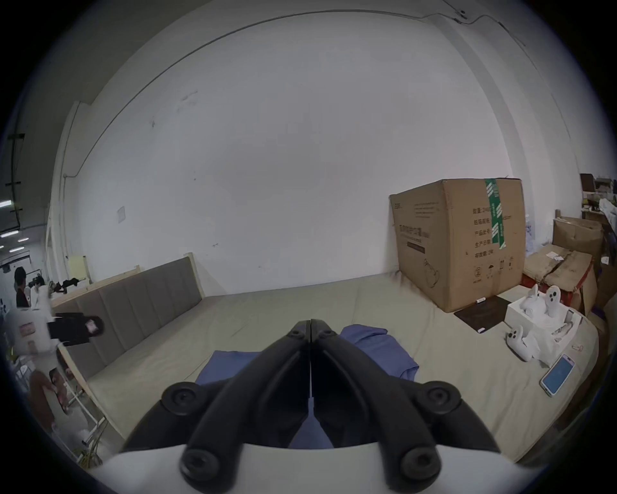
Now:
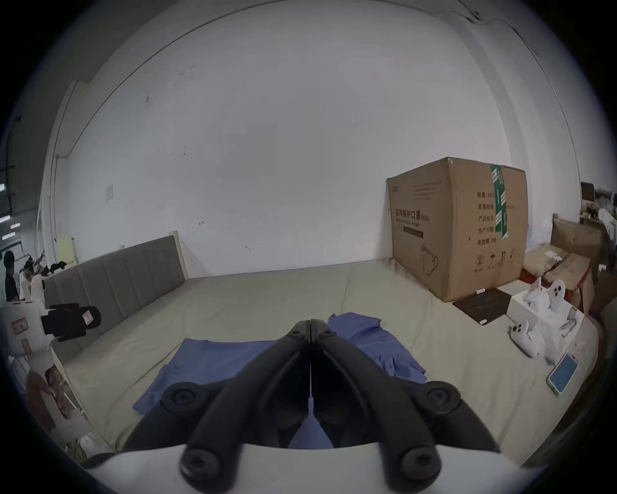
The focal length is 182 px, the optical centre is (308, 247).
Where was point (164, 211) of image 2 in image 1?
[178, 233]
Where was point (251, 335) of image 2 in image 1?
hidden
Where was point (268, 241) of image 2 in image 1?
[281, 260]
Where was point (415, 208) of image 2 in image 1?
[417, 226]
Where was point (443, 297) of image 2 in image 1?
[445, 308]
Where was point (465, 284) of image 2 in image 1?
[465, 295]
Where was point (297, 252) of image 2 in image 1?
[309, 269]
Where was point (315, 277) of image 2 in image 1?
[327, 293]
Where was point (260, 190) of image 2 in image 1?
[271, 213]
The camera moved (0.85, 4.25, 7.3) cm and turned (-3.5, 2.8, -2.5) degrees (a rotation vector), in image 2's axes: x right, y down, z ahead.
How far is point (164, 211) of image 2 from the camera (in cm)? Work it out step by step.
In image 1: (178, 233)
Lens distortion: too large to triangulate
Depth by eye ≈ 113.8 cm
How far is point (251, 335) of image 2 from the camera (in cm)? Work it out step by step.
In image 1: hidden, so can't triangulate
Depth by eye ≈ 51.4 cm
